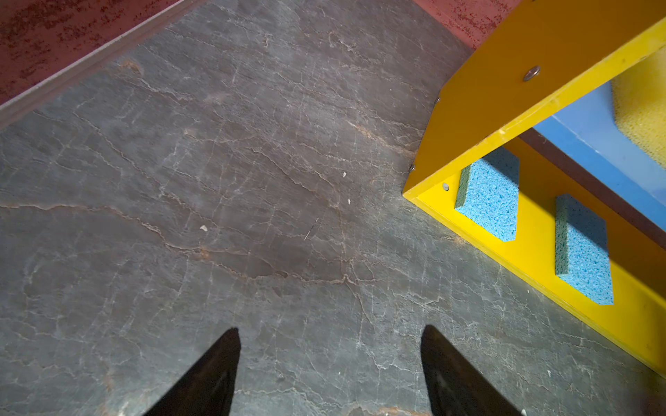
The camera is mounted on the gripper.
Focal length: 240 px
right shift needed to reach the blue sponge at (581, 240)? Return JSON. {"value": true}
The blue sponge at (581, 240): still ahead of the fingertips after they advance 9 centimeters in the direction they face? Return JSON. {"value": true}
